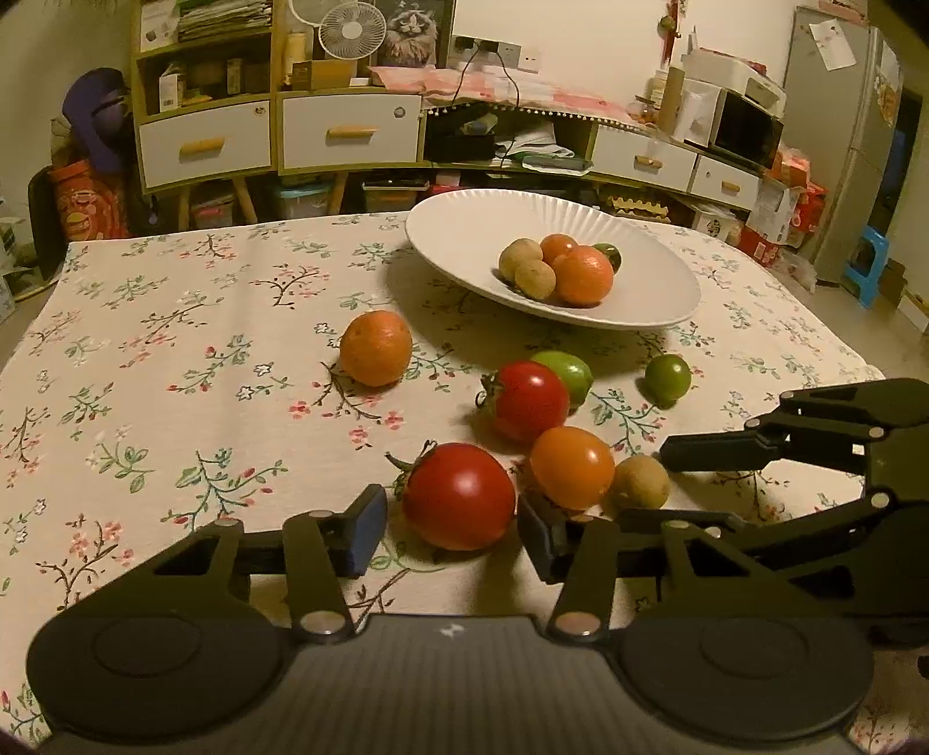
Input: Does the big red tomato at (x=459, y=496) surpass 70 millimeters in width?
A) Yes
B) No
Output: B)
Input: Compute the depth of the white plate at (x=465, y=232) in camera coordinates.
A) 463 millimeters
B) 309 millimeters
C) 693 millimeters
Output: B)
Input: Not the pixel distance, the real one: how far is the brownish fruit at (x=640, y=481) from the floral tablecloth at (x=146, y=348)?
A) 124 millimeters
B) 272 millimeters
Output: B)
